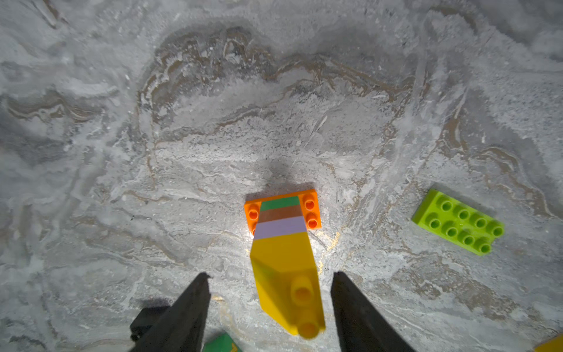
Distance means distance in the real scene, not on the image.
distance the point at 201,21 and the point at 334,192 -> 16.9 centimetres.
I'd like the distance from the camera to the point at 239,300. -> 19.9 centimetres.
How far away does the point at 76,51 sit from the point where this was shot? -> 16.1 centimetres.
how far away is the point at 201,21 from the camera in this shot -> 15.5 centimetres.
Please tell me the depth of the point at 334,192 as seen from the camera. -> 17.5 centimetres.
Give the depth of the point at 243,184 relative to the camera. -> 17.6 centimetres.
